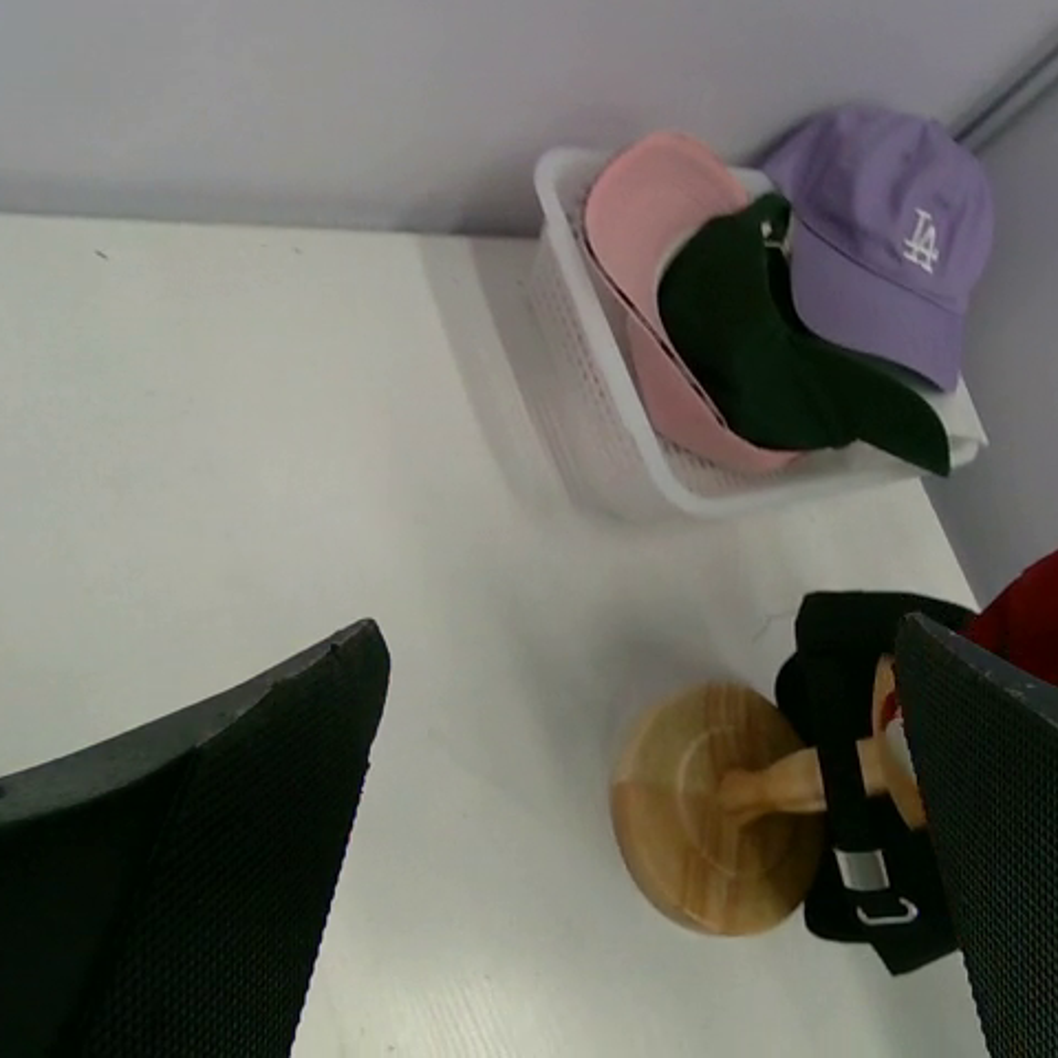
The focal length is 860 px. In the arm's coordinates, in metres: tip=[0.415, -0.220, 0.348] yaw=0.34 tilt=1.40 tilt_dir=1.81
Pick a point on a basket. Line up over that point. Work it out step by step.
Basket: at (585, 406)
Spot straight below the gripper: (263, 861)
Error right in the picture ≈ 0.134 m
Error up in the picture ≈ 0.283 m
Picture right, in the arm's axes = (cos(yaw), sin(yaw)) = (cos(0.34), sin(0.34)) = (0.943, 0.333)
Picture up, in the arm's axes = (-sin(yaw), cos(yaw)) = (-0.333, 0.943)
Move = error right × picture right + error up × picture up = 0.134 × (0.943, 0.333) + 0.283 × (-0.333, 0.943) = (0.032, 0.311) m
Goal = tip + move = (0.415, -0.220) + (0.032, 0.311) = (0.447, 0.091) m
Distance to move = √(0.032² + 0.311²) = 0.313 m
Lined up before the move (within 0.02 m)? 0.313 ≥ 0.02, so no
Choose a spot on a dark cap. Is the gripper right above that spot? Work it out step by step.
Dark cap: at (783, 364)
Spot straight below the gripper: (263, 861)
Error right in the picture ≈ 0.240 m
Error up in the picture ≈ 0.311 m
Picture right, in the arm's axes = (cos(yaw), sin(yaw)) = (cos(0.34), sin(0.34)) = (0.943, 0.333)
Picture up, in the arm's axes = (-sin(yaw), cos(yaw)) = (-0.333, 0.943)
Move = error right × picture right + error up × picture up = 0.240 × (0.943, 0.333) + 0.311 × (-0.333, 0.943) = (0.123, 0.373) m
Goal = tip + move = (0.415, -0.220) + (0.123, 0.373) = (0.538, 0.153) m
Distance to move = √(0.123² + 0.373²) = 0.393 m
Lined up (within 0.02 m)? 0.393 ≥ 0.02, so no
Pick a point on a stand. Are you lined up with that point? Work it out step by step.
Stand: at (728, 838)
Spot straight below the gripper: (263, 861)
Error right in the picture ≈ 0.253 m
Error up in the picture ≈ 0.027 m
Picture right, in the arm's axes = (cos(yaw), sin(yaw)) = (cos(0.34), sin(0.34)) = (0.943, 0.333)
Picture up, in the arm's axes = (-sin(yaw), cos(yaw)) = (-0.333, 0.943)
Move = error right × picture right + error up × picture up = 0.253 × (0.943, 0.333) + 0.027 × (-0.333, 0.943) = (0.230, 0.110) m
Goal = tip + move = (0.415, -0.220) + (0.230, 0.110) = (0.645, -0.110) m
Distance to move = √(0.230² + 0.110²) = 0.255 m
Lined up (within 0.02 m)? 0.255 ≥ 0.02, so no
